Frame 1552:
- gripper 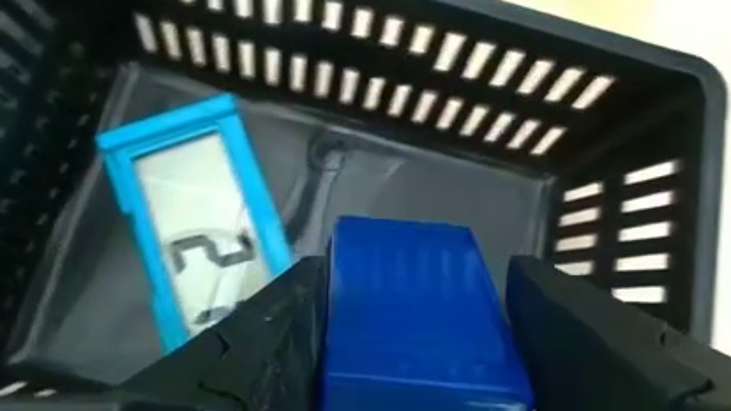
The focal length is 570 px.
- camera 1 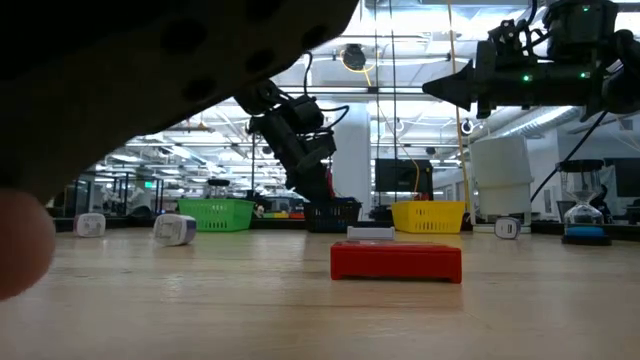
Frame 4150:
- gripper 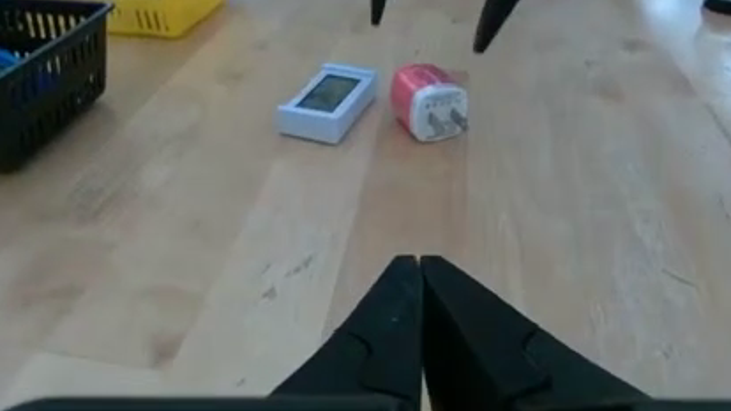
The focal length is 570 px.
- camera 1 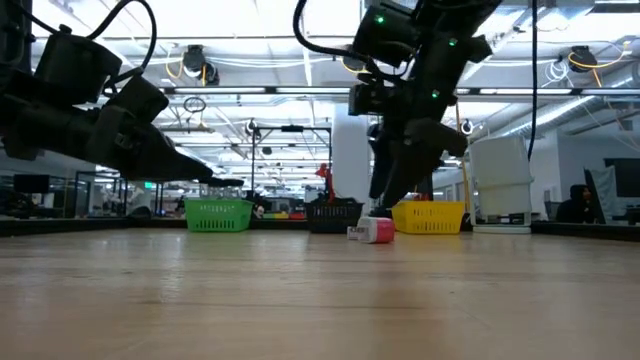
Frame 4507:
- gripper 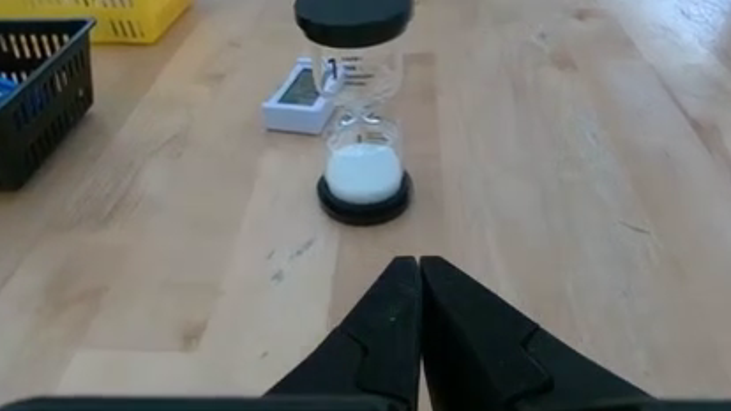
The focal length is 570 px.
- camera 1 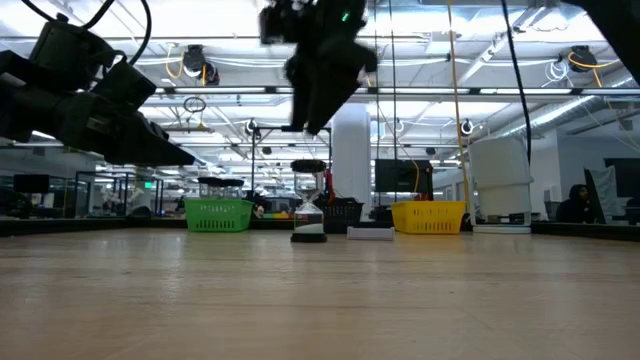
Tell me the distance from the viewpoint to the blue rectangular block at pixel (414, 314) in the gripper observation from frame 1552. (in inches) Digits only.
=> 3.8
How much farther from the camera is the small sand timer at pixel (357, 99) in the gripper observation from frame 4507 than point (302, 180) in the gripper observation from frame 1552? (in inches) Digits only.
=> 3.0
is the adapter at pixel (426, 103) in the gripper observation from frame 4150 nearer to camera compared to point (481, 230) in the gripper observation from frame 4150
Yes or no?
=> no
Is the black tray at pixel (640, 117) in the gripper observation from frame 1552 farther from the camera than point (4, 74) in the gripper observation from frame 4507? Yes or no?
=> no
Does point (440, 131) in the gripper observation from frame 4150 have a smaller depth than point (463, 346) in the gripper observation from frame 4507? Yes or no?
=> no
